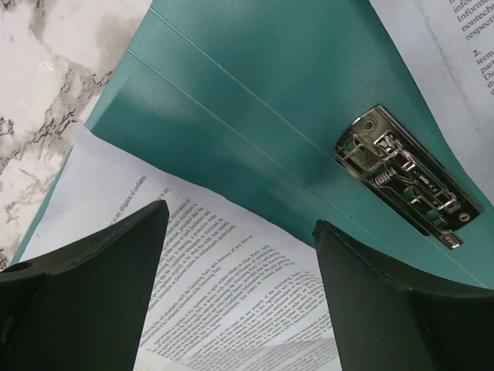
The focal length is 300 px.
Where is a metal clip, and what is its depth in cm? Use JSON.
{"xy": [376, 150], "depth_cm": 15.6}
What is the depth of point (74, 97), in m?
0.149
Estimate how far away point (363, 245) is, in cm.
10.8
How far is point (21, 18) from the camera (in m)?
0.132
